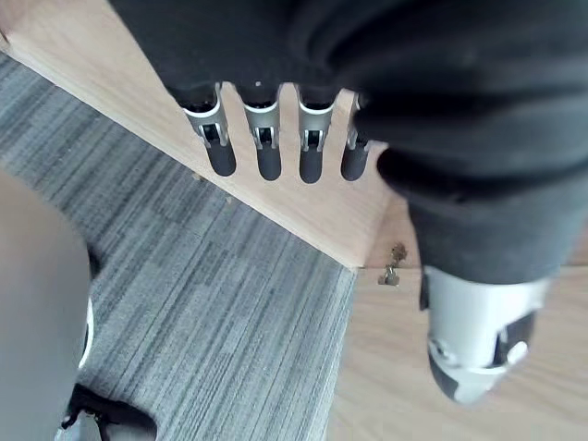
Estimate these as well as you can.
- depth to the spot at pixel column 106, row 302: 51.4 centimetres.
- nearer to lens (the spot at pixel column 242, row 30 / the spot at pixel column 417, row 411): The spot at pixel column 242, row 30.
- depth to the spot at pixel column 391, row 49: 4.7 centimetres.
